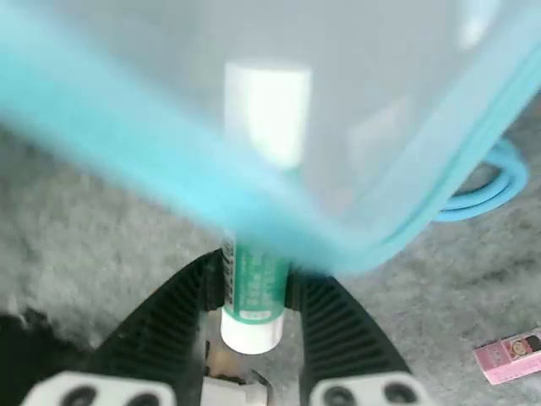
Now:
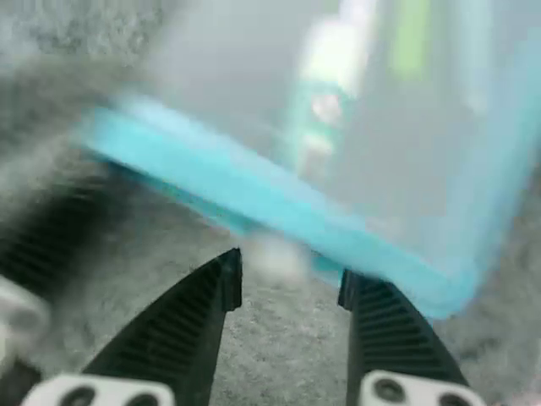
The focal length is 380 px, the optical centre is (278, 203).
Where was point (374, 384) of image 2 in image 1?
on the gripper
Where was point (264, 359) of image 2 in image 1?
hidden
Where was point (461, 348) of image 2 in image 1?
[480, 270]
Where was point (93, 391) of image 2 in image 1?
on the gripper
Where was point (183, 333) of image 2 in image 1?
on the gripper
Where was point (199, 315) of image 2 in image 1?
on the gripper
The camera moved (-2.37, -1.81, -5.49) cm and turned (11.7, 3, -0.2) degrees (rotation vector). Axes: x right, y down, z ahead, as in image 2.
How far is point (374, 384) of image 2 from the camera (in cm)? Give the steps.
In image 1: it moves with the camera, so can't triangulate
Estimated depth: about 7.5 cm
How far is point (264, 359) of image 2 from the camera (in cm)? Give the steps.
In image 1: hidden, so can't triangulate
Estimated depth: about 25.7 cm
